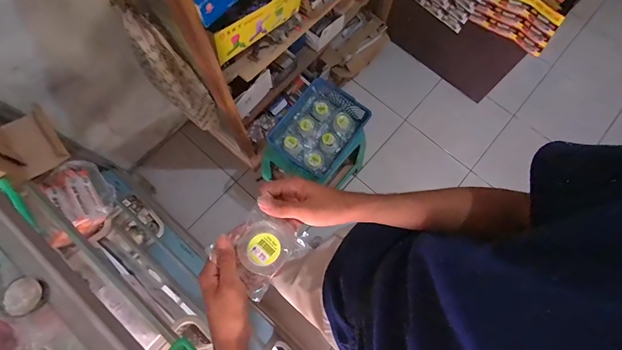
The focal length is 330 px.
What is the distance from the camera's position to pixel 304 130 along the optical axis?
1176 millimetres

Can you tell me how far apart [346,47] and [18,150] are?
1.448 metres

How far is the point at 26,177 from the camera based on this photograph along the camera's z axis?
2.366 feet

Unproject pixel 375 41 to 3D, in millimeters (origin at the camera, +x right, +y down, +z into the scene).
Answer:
(361, -753, 1860)

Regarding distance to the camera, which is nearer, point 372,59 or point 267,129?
point 267,129

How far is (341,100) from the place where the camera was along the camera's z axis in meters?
1.177

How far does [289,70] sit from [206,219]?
86.9cm

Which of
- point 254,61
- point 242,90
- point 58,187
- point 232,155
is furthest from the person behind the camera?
point 232,155

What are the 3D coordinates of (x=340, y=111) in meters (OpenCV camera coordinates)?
(0.105, -0.229, 1.194)

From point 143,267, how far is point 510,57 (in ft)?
5.835

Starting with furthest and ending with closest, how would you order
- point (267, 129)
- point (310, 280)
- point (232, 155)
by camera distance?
point (232, 155)
point (267, 129)
point (310, 280)

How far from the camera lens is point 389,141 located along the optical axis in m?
2.062

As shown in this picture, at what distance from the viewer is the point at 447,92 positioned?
1954 mm

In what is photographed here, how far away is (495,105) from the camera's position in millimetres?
1871

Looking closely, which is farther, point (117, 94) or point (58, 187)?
point (117, 94)

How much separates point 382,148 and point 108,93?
150.6 centimetres

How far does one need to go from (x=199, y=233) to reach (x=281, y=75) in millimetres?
919

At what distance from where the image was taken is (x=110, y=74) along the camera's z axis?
1.228 metres

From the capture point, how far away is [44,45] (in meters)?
0.985

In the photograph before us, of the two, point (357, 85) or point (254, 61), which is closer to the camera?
point (254, 61)

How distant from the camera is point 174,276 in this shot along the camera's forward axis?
4.148ft

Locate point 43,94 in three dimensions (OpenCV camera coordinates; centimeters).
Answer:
(-88.3, -26.5, 109.2)

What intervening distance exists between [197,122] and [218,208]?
0.664 metres
